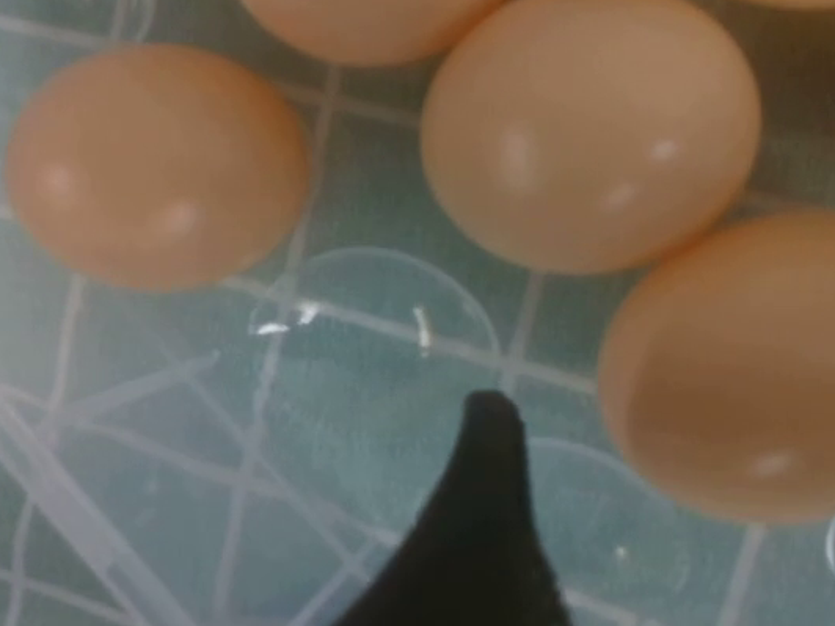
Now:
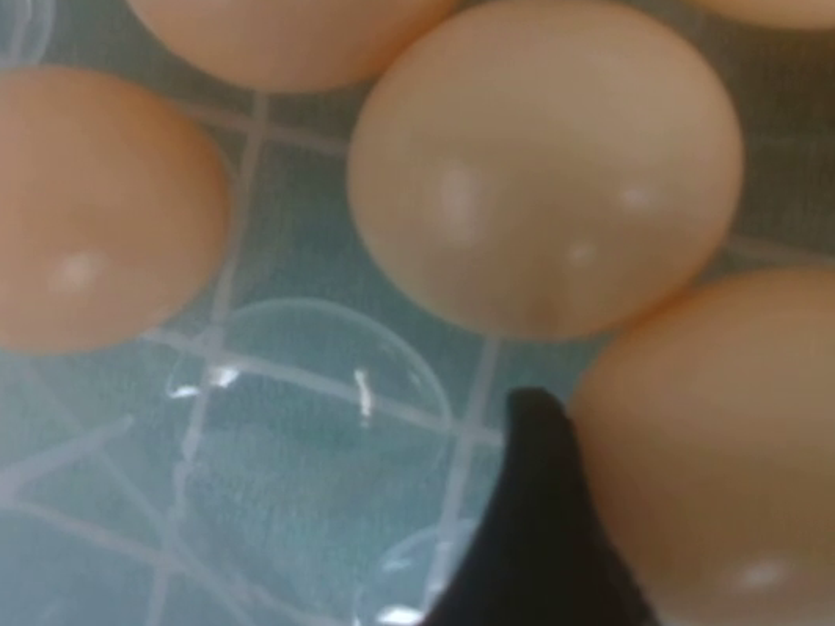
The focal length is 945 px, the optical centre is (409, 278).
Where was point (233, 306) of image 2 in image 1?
[305, 257]
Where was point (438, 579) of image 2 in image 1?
hidden
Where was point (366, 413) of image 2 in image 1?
[424, 347]
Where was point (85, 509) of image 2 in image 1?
[173, 436]
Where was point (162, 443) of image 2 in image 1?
[242, 377]
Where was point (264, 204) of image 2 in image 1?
[335, 167]
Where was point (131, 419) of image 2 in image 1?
[214, 357]
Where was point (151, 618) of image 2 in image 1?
[230, 532]
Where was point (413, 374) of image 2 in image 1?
[464, 315]
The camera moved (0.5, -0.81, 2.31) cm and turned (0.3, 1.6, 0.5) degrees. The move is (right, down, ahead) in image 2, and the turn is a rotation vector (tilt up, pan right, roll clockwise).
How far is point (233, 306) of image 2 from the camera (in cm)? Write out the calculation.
In image 1: (305, 257)
Lens distortion: small
Without the rotation = (305, 257) rotated by (-0.3, -1.6, -0.5) degrees = (278, 263)
Disparity in x = 278 - 233 = 45 px
Pixels from centre = 278 - 409 = -131 px
Depth = (focal length * move right - pixels from centre * move ahead) / disparity = (945 * 0.5 - (-131) * 2.31) / 45 = (472.5 - (-302.61)) / 45 = 775.11 / 45 = 17.2 cm
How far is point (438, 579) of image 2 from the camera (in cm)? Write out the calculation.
In image 1: hidden, so can't triangulate
Depth by eye ~ 16.1 cm
